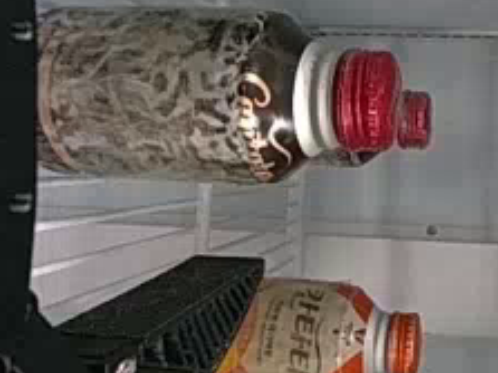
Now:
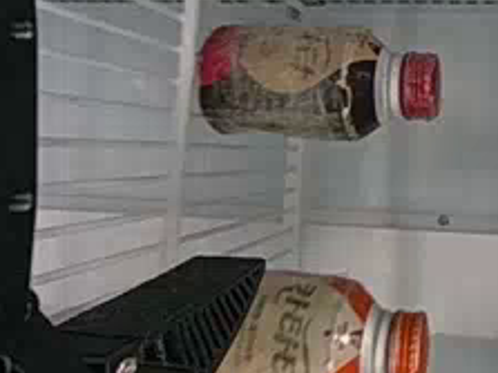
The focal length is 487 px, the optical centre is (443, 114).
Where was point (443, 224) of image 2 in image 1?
[431, 234]
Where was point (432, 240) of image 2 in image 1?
[422, 248]
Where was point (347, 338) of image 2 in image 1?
[352, 336]
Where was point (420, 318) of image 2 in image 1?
[414, 318]
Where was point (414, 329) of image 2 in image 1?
[409, 328]
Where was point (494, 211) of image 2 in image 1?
[478, 222]
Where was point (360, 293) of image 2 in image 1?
[362, 298]
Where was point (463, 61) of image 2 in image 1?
[451, 87]
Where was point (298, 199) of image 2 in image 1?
[300, 212]
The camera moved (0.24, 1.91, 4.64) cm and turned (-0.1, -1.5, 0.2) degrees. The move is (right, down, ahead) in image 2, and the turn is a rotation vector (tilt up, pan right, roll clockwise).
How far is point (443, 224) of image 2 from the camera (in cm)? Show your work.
Match in image 1: (431, 234)
Lens distortion: small
Corrected for the turn = (431, 234) rotated by (0.1, 1.5, -0.2) degrees = (444, 233)
Disparity in y = 233 - 224 = 9 px, too small to triangulate
Estimated depth ~ 41.8 cm
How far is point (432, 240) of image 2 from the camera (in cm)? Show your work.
Match in image 1: (422, 248)
Lens distortion: small
Corrected for the turn = (422, 248) rotated by (0.1, 1.5, -0.2) degrees = (435, 247)
Disparity in y = 247 - 240 = 7 px, too small to triangulate
Estimated depth ~ 40.0 cm
